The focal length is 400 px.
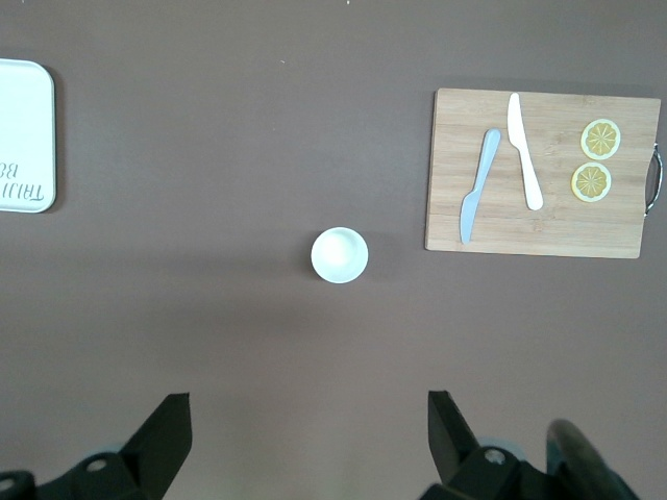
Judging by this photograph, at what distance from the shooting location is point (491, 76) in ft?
1.95

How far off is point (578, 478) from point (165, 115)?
650mm

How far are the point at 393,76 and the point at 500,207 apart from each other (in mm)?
252

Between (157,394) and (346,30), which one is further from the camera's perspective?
(157,394)

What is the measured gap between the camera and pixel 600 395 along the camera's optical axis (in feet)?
2.13

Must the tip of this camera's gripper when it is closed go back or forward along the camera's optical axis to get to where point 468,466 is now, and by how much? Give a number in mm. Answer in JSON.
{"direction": "back", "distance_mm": 61}

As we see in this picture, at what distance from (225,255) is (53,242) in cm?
27.1

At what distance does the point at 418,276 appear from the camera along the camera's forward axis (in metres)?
0.63

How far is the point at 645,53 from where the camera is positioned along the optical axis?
0.59 m

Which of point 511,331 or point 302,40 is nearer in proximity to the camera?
point 302,40

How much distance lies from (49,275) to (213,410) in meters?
0.34

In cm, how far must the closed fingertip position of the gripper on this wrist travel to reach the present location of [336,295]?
46.8

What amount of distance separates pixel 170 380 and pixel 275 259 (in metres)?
0.26

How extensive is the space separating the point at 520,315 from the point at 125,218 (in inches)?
24.98

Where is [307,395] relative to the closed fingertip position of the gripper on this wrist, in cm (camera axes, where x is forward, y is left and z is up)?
(48.6, 3.4, -17.2)

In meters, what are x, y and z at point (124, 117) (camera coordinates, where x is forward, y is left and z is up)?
(0.602, 0.318, 0.203)

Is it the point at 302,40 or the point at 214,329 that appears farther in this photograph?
the point at 214,329

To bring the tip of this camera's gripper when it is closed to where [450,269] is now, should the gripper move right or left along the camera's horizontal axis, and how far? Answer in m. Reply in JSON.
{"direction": "right", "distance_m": 0.189}

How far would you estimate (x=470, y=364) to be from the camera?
2.109 ft

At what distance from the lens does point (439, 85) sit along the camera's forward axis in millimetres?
595

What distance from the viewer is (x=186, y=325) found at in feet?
2.09

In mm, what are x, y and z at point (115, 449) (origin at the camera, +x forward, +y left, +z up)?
(662, 366, -328)

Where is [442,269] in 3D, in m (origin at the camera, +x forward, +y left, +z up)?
(0.626, -0.165, -0.027)

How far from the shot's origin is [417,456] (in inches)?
26.04

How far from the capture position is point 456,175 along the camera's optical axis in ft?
1.96
